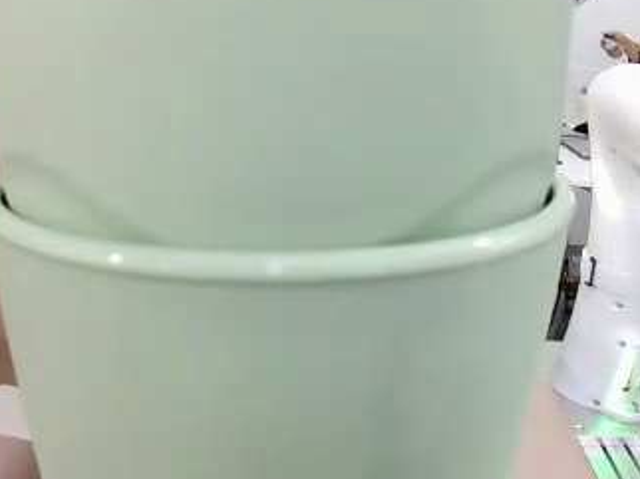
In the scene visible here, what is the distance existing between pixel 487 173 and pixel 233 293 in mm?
29

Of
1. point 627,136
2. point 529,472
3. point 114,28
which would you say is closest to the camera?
point 114,28

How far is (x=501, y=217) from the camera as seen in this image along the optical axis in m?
0.08

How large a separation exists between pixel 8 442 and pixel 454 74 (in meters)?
0.48

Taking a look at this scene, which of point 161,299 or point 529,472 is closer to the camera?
point 161,299

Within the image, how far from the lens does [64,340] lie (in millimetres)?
76

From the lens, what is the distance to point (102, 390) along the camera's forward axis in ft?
0.25

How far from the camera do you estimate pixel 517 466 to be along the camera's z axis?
0.48 meters

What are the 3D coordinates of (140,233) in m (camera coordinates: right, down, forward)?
(-0.018, -0.001, 0.070)

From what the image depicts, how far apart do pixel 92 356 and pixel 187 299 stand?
0.049ft

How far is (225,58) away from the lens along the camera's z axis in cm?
6.3

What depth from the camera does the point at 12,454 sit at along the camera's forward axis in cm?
44.4

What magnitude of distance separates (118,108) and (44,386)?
0.122 feet

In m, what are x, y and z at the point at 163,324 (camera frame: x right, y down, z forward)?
(-0.015, 0.008, 0.070)

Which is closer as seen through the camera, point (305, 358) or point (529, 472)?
point (305, 358)

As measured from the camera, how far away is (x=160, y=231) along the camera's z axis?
2.71 inches

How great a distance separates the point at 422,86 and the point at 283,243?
2.0 centimetres

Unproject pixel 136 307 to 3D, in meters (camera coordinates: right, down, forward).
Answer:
(-0.018, 0.007, 0.070)

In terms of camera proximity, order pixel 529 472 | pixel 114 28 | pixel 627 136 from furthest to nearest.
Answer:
pixel 627 136 → pixel 529 472 → pixel 114 28

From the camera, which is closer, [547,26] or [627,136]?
[547,26]

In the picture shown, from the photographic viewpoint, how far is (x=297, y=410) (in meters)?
0.07

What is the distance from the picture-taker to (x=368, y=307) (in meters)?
0.07

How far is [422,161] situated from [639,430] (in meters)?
0.82
